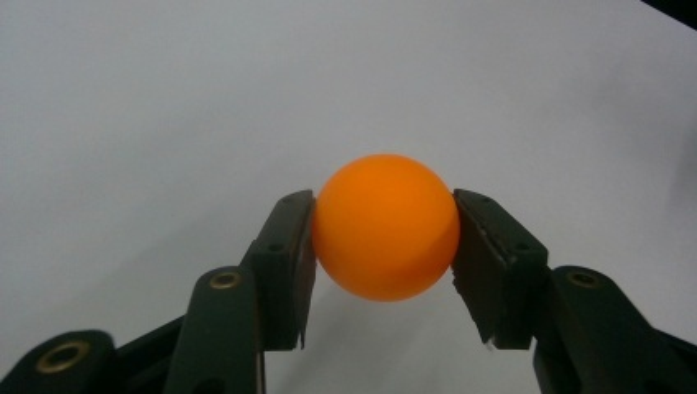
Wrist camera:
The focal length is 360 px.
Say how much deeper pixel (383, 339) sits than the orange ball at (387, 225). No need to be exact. 8 cm
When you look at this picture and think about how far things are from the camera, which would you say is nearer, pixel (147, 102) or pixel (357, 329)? pixel (357, 329)
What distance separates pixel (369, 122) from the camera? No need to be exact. 21 cm
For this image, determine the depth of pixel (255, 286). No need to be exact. 7 cm
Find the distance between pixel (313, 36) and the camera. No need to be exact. 24 cm
